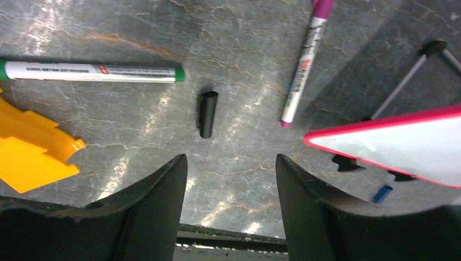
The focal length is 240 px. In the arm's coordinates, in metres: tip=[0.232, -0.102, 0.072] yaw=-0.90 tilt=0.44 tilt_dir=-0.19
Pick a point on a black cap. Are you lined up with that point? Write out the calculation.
Black cap: pixel (206, 113)
Spot straight below the gripper: (208, 117)
Error right in the picture ≈ -0.001 m
Error up in the picture ≈ 0.003 m
Picture right, in the arm's axes = (cos(yaw), sin(yaw)) = (cos(-0.90), sin(-0.90)) = (0.622, -0.783)
Picture up, in the arm's axes = (-sin(yaw), cos(yaw)) = (0.783, 0.622)
Move = error right × picture right + error up × picture up = -0.001 × (0.622, -0.783) + 0.003 × (0.783, 0.622) = (0.002, 0.003) m
Goal = tip + move = (0.232, -0.102) + (0.002, 0.003) = (0.234, -0.099) m
Distance to move = √(0.002² + 0.003²) = 0.004 m
Lined up (within 0.02 m)? 0.004 < 0.02, so yes
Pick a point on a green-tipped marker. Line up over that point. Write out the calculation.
Green-tipped marker: pixel (89, 72)
Spot straight below the gripper: (208, 117)
Error right in the picture ≈ -0.073 m
Error up in the picture ≈ 0.048 m
Picture right, in the arm's axes = (cos(yaw), sin(yaw)) = (cos(-0.90), sin(-0.90)) = (0.622, -0.783)
Picture up, in the arm's axes = (-sin(yaw), cos(yaw)) = (0.783, 0.622)
Move = error right × picture right + error up × picture up = -0.073 × (0.622, -0.783) + 0.048 × (0.783, 0.622) = (-0.008, 0.087) m
Goal = tip + move = (0.232, -0.102) + (-0.008, 0.087) = (0.224, -0.015) m
Distance to move = √((-0.008)² + 0.087²) = 0.087 m
Lined up already (within 0.02 m)? 0.087 ≥ 0.02, so no
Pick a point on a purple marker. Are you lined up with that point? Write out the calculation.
Purple marker: pixel (304, 65)
Spot straight below the gripper: (208, 117)
Error right in the picture ≈ 0.084 m
Error up in the picture ≈ 0.035 m
Picture right, in the arm's axes = (cos(yaw), sin(yaw)) = (cos(-0.90), sin(-0.90)) = (0.622, -0.783)
Picture up, in the arm's axes = (-sin(yaw), cos(yaw)) = (0.783, 0.622)
Move = error right × picture right + error up × picture up = 0.084 × (0.622, -0.783) + 0.035 × (0.783, 0.622) = (0.080, -0.044) m
Goal = tip + move = (0.232, -0.102) + (0.080, -0.044) = (0.312, -0.146) m
Distance to move = √(0.080² + (-0.044)²) = 0.091 m
Lined up (within 0.02 m)? 0.091 ≥ 0.02, so no
